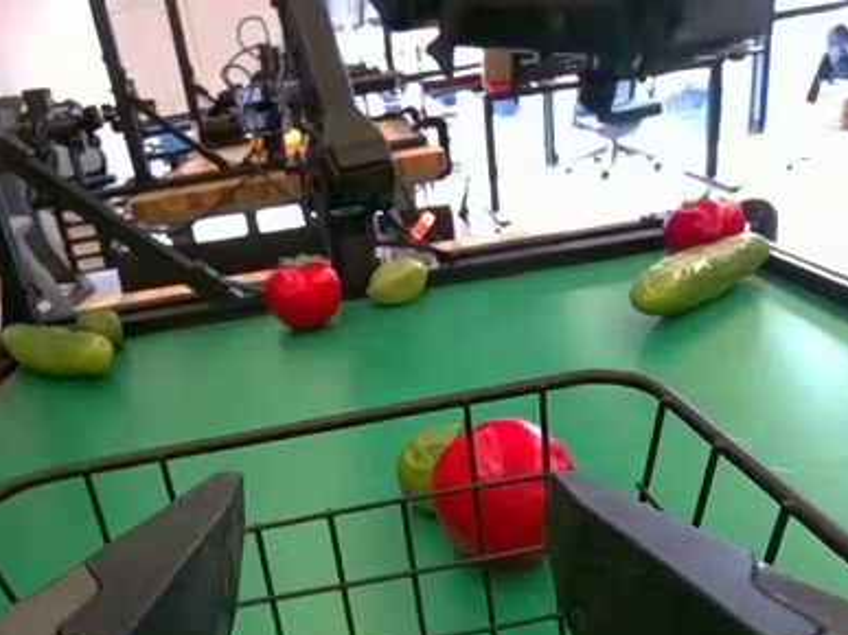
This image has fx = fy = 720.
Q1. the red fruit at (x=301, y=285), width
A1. Probably around 2.7in.

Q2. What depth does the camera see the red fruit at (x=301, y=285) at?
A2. It's 25.7in away.

